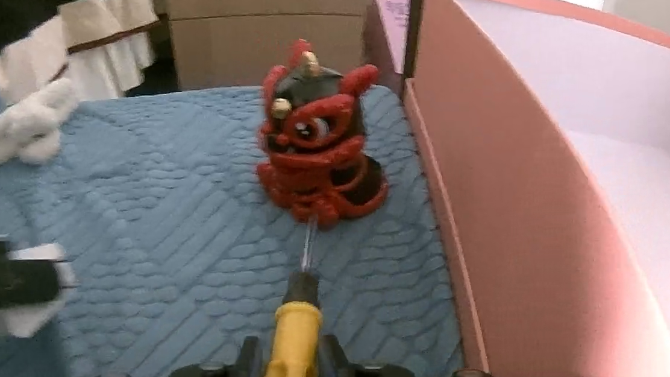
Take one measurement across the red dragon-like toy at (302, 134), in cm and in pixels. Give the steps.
Physical span ≈ 5.5 cm
Edges: (259, 138), (364, 129)
Span in the image = √((364 − 259)² + (138 − 129)²) = 105 px
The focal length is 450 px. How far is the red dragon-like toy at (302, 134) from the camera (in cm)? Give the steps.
Depth = focal length × physical span ÷ span in the image = 450 × 5.5 ÷ 105 = 23.6 cm
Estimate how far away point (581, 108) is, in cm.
31.3
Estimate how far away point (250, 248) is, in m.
0.246
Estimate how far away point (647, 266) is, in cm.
22.6
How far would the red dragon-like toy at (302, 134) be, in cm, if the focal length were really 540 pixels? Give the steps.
Depth = focal length × physical span ÷ span in the image = 540 × 5.5 ÷ 105 = 28.3 cm
